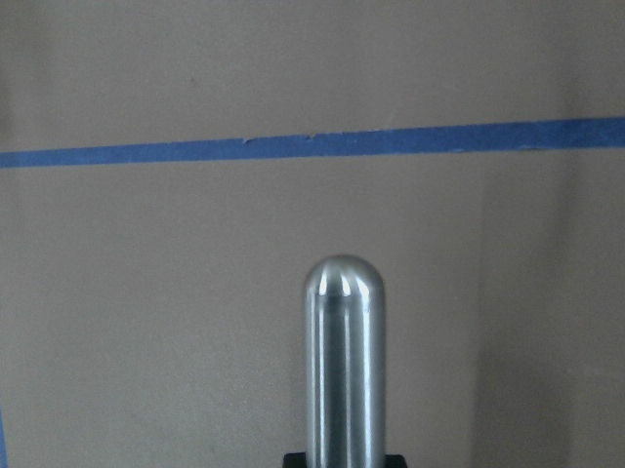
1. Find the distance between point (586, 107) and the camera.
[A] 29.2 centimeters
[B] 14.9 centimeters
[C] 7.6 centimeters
[B] 14.9 centimeters
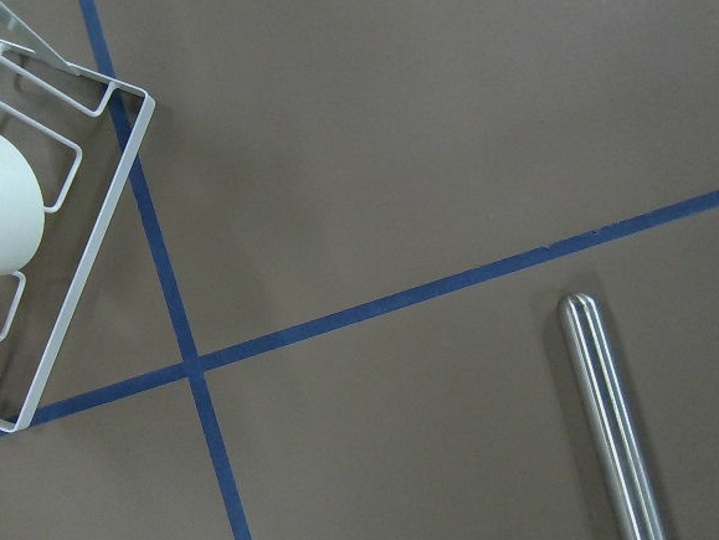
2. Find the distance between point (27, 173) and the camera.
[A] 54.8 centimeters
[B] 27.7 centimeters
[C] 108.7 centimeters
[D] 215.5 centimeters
[B] 27.7 centimeters
